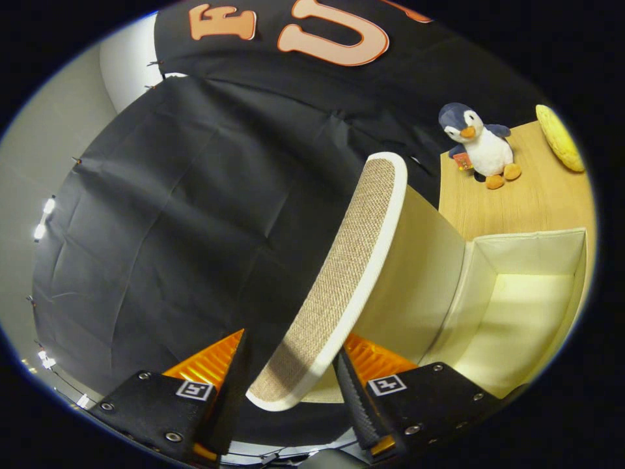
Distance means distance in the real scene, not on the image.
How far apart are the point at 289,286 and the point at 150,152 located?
2.837ft

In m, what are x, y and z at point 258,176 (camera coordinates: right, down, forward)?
(-0.196, -0.253, 0.758)

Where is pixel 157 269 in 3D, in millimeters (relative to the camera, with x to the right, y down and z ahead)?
(-521, 133, 579)

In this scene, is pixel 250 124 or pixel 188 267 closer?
pixel 188 267

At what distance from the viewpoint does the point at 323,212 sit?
79.9cm

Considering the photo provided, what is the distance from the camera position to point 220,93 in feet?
2.45

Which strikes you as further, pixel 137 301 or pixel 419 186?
pixel 419 186

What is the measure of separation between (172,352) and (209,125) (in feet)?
3.52

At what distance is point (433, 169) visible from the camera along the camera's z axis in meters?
0.81

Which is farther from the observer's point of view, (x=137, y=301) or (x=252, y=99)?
(x=252, y=99)

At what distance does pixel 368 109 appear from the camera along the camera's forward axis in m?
0.69

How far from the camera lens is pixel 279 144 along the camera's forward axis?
79.5cm

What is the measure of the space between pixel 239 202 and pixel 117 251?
1.719 feet

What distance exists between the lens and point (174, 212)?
2.122 ft

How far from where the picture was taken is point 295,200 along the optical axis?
77.6 centimetres

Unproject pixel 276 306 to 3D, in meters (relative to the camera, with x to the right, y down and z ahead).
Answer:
(-0.118, 0.280, 0.679)

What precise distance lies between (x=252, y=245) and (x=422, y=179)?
780 mm

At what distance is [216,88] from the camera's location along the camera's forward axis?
73.9cm

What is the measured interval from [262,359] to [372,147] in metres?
1.02

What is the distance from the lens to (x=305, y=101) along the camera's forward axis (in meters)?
0.75

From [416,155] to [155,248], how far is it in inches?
43.72
